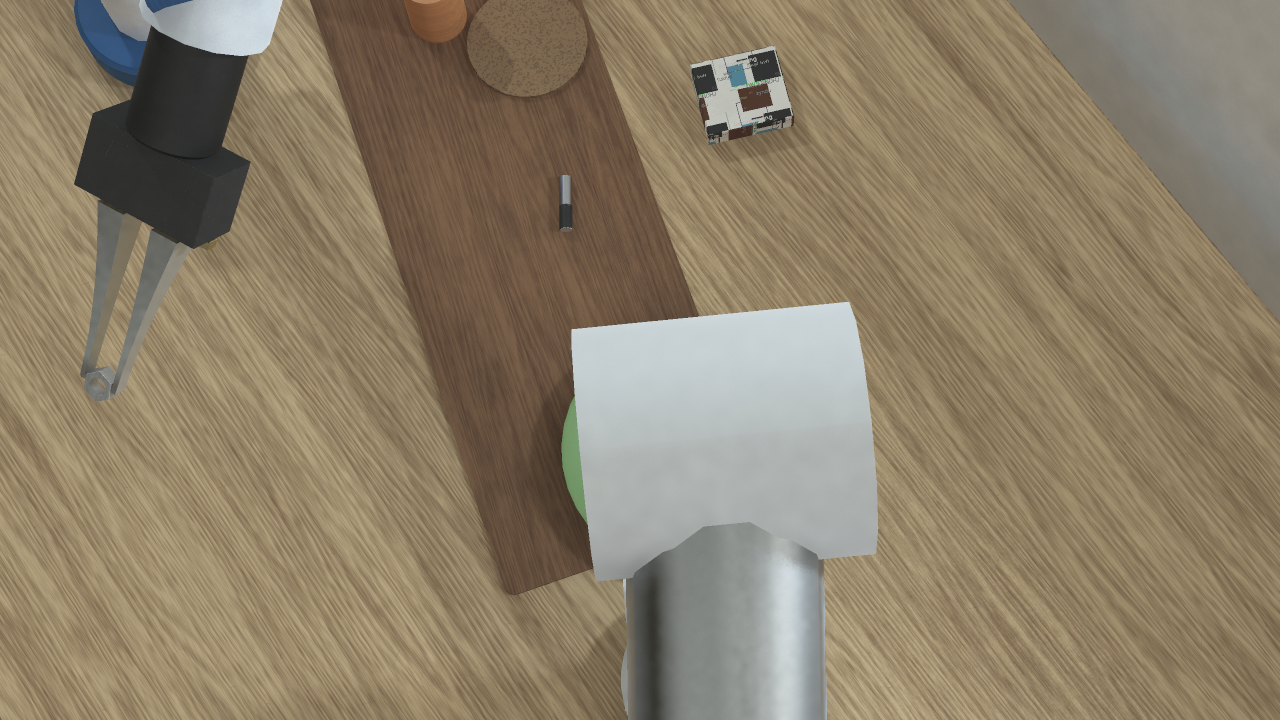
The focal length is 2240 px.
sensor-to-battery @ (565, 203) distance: 1.7m
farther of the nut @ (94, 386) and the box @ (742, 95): the box
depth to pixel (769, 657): 0.9m
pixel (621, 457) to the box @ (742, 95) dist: 0.9m
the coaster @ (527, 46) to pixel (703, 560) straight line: 1.0m
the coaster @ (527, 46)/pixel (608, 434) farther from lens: the coaster @ (527, 46)
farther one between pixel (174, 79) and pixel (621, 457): pixel (174, 79)
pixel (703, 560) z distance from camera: 0.9m
